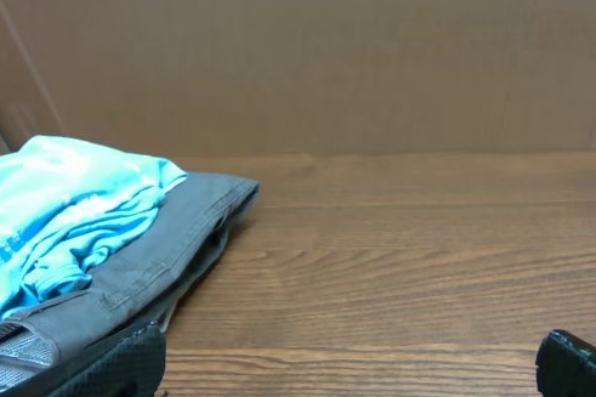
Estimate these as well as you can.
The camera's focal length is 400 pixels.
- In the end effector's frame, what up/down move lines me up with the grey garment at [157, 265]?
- down: 98 mm
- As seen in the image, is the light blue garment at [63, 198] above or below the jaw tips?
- above
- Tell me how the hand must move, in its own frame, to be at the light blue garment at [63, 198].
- left: 230 mm; down: 59 mm; forward: 208 mm
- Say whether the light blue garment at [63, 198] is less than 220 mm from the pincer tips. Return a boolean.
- false
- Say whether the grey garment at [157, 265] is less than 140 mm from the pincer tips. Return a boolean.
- false
